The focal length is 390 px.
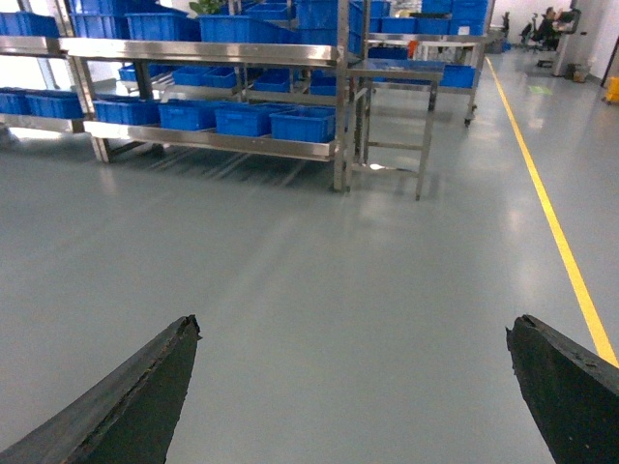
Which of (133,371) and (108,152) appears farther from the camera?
(108,152)

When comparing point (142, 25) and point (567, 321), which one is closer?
point (567, 321)

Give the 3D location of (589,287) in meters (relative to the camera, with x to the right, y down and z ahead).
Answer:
(1.221, 0.204, 1.715)

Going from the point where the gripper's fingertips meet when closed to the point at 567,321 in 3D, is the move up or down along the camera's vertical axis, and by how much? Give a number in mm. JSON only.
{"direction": "down", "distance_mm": 293}

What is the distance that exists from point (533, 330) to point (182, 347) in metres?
0.079

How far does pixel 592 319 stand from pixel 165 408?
1.869m

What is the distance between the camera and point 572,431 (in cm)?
7.9

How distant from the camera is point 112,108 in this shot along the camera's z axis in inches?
104.31

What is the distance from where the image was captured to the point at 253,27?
7.272 feet

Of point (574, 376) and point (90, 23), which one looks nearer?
point (574, 376)

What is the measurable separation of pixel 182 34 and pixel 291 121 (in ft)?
2.822

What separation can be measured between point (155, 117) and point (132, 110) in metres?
0.195

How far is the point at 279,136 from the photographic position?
2.405m

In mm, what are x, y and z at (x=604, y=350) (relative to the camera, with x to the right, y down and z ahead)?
(1049, 394, 1397)

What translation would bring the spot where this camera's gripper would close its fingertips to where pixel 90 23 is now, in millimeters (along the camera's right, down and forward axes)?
(-1467, -1442, 2400)

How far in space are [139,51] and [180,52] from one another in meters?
0.309

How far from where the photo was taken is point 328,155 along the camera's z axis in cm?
233.7

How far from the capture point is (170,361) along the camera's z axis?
8.2cm

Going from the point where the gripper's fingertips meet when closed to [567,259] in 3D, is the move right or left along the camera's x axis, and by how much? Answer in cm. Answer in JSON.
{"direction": "right", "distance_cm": 124.0}

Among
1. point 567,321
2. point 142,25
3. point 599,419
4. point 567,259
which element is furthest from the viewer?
point 142,25

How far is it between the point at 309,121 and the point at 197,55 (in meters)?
0.763

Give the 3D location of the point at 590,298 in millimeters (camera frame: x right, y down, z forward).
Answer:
(1177, 242, 1648)

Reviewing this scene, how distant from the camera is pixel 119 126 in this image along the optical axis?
105.51 inches

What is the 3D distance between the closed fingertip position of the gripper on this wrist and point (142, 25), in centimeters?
286.0

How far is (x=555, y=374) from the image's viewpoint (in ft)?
0.257

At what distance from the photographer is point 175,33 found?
90.87 inches

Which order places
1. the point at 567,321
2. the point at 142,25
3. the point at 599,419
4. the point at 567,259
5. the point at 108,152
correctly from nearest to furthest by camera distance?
the point at 599,419, the point at 567,321, the point at 567,259, the point at 142,25, the point at 108,152
